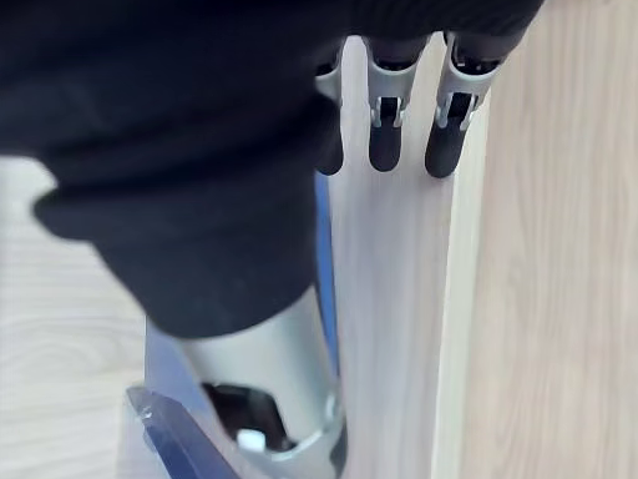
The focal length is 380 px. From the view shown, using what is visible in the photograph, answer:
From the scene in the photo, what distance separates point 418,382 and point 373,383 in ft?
0.091

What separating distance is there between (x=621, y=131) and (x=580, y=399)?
31.7 centimetres

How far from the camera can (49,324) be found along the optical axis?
0.365 meters

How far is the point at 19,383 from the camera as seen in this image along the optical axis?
35.2 centimetres

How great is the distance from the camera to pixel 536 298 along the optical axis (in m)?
0.480

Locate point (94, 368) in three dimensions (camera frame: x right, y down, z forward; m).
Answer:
(-0.224, 0.129, 0.389)

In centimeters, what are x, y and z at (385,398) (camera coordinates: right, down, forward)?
(3.1, 7.4, 17.2)

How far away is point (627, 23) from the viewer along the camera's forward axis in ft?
1.375

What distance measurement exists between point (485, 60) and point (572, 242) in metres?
0.442

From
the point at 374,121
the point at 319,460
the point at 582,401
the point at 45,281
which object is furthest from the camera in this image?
the point at 582,401

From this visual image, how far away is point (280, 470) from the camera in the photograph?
0.250 feet

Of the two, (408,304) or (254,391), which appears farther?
(408,304)

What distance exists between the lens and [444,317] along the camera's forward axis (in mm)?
152

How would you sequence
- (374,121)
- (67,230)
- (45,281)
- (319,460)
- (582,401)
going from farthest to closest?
(582,401) > (45,281) > (374,121) > (319,460) > (67,230)

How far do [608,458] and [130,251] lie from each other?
1.823ft

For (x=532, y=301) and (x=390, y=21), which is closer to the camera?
(x=390, y=21)

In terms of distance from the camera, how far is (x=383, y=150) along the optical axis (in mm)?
163

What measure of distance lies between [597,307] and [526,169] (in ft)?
0.642

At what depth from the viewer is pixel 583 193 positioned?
0.444 meters

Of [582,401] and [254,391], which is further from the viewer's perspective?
[582,401]

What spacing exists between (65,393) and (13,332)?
0.248 feet

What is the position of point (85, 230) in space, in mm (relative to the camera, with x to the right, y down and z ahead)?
(-30, -1, 51)

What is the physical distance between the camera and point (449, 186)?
15.8cm
